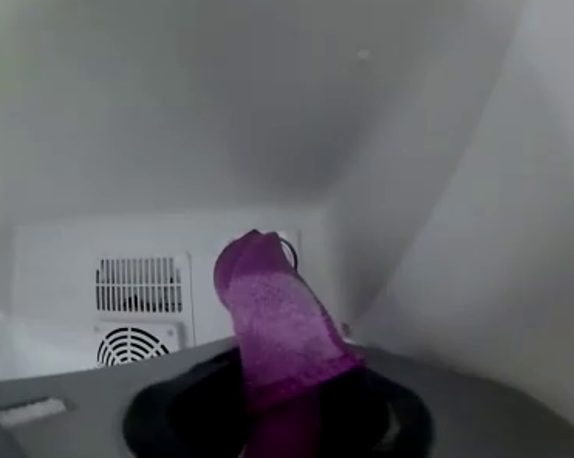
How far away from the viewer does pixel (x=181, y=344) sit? 6.2in
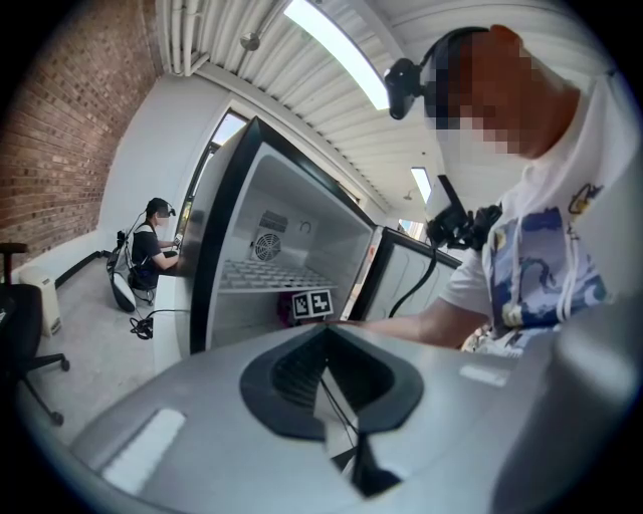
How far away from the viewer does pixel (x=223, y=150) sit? 6.9in
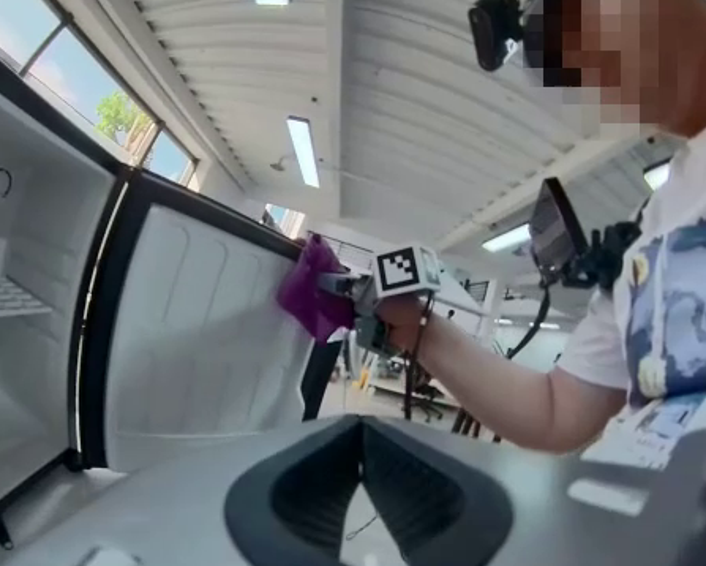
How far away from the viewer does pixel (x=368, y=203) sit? 141.7in
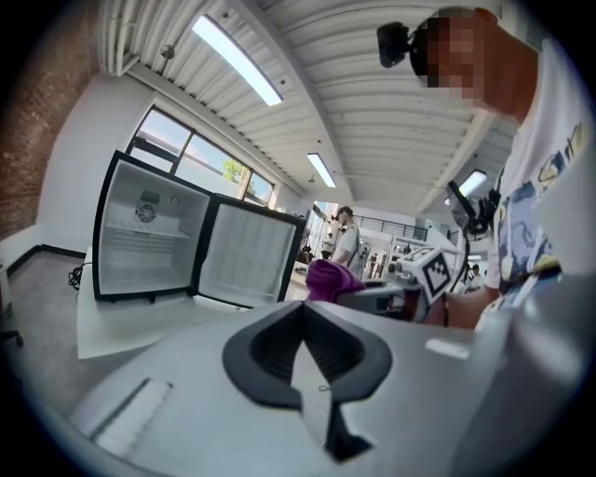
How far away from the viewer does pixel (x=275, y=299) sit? 21.9in
